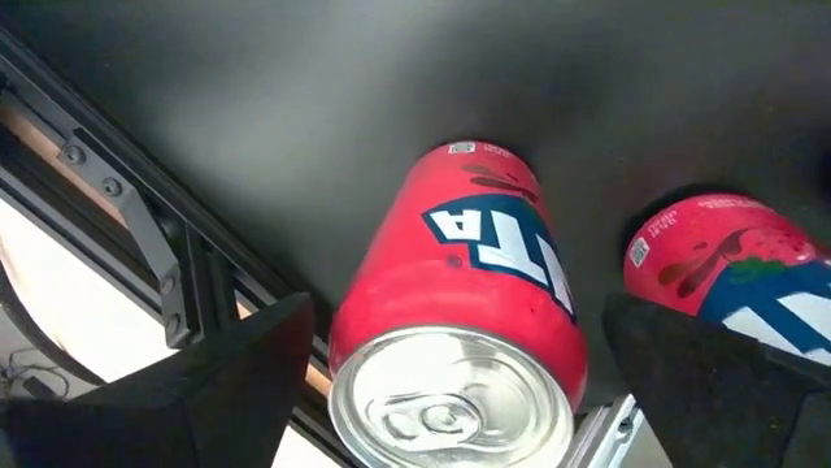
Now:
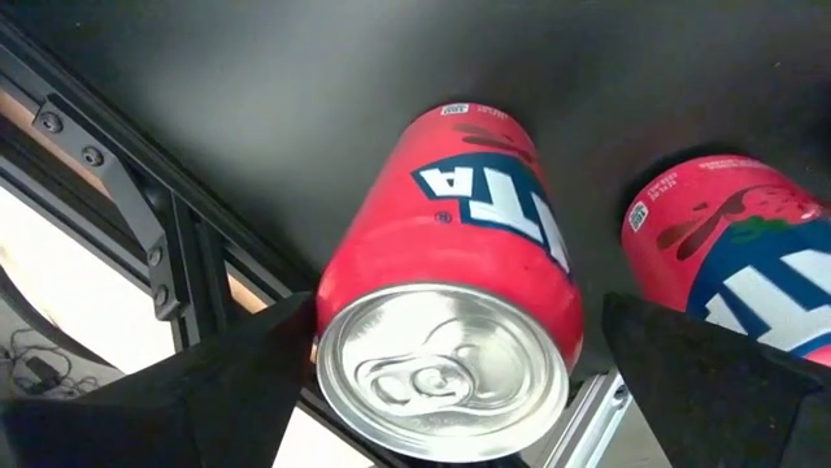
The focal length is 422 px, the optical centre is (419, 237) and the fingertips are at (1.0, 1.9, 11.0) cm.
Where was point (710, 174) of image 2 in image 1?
[709, 213]
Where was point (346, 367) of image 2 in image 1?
[357, 403]
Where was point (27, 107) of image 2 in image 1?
[53, 140]
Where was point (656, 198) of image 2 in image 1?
[656, 235]
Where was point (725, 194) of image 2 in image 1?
[723, 233]
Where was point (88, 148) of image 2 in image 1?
[108, 179]
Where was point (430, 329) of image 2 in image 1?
[439, 368]
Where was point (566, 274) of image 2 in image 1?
[570, 316]
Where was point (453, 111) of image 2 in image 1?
[460, 150]
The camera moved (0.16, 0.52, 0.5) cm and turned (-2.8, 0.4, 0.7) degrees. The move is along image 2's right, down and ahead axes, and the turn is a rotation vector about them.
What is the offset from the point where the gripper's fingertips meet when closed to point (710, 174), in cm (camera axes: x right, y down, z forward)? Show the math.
Same point in image 1: (709, 213)
Lens distortion: small
Without the rotation = (709, 213) rotated by (2.8, -0.4, -0.7) degrees = (705, 189)
Parallax in y = 189 − 174 = 15 px
Pixels from centre = 189 − 237 = -48 px
Depth = (focal length × move down − pixels from centre × move ahead) / parallax = (422 × 0.52 − (-48) × 0.5) / 15 = (219.44 − (-24)) / 15 = 243.44 / 15 = 16.2 cm
Right of the camera = (x − centre x) × depth / focal length = (710 − 419) × 16.2 / 422 = 11.2 cm
Down from the camera = (y − centre y) × depth / focal length = (174 − 237) × 16.2 / 422 = -2.4 cm
Offset = (right, down, depth) − fingertips = (11.2, -2.4, 16.2) − (1.0, 1.9, 11.0) = (10.2, -4.3, 5.2) cm
Between the fingers? no
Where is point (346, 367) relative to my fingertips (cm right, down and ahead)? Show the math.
Same point in image 1: (357, 403)
Lens distortion: small
Without the rotation = (357, 403) rotated by (2.8, -0.4, -0.7) degrees = (357, 381)
Parallax in y = 381 − 367 = 14 px
Pixels from centre = 381 − 237 = 144 px
Depth = (focal length × move down − pixels from centre × move ahead) / parallax = (422 × 0.52 − 144 × 0.5) / 14 = (219.44 − 72) / 14 = 147.44 / 14 = 10.5 cm
Right of the camera = (x − centre x) × depth / focal length = (346 − 419) × 10.5 / 422 = -1.8 cm
Down from the camera = (y − centre y) × depth / focal length = (367 − 237) × 10.5 / 422 = 3.2 cm
Offset = (right, down, depth) − fingertips = (-1.8, 3.2, 10.5) − (1.0, 1.9, 11.0) = (-2.8, 1.3, -0.5) cm
Between the fingers? maybe
